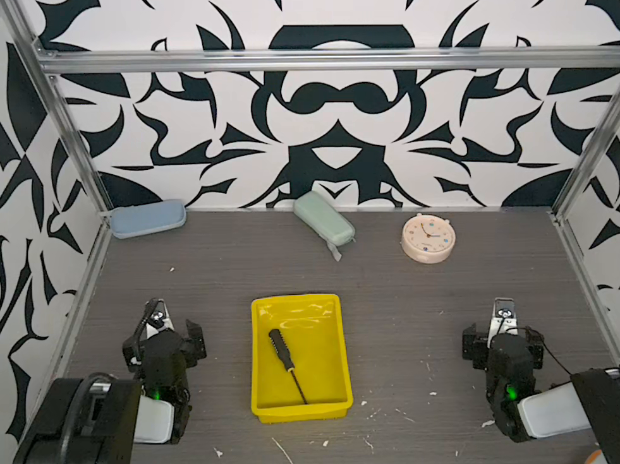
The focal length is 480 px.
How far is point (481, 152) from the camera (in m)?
1.152
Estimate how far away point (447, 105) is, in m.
1.054
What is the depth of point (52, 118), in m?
1.029
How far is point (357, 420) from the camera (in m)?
0.891
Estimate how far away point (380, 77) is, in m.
1.009
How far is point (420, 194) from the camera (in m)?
1.245
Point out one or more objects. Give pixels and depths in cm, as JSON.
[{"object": "black yellow screwdriver", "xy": [279, 345], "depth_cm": 96.2}, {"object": "green glasses case", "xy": [336, 232], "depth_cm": 115.4}, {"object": "yellow plastic bin", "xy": [310, 327], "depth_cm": 103.1}, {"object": "pink round clock", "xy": [426, 239], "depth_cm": 114.3}]
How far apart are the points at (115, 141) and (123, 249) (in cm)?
26.3
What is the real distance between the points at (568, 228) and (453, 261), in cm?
38.1
